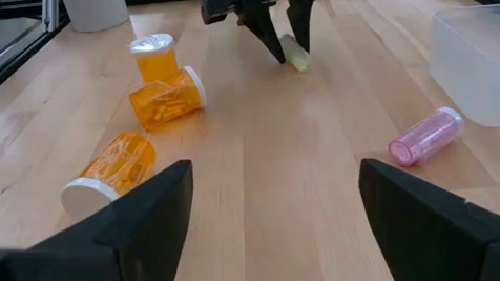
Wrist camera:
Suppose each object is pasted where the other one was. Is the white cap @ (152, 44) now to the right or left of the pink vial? Right.
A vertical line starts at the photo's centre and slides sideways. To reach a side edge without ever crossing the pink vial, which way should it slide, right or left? Left.
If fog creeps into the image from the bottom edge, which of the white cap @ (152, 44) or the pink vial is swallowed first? The pink vial.
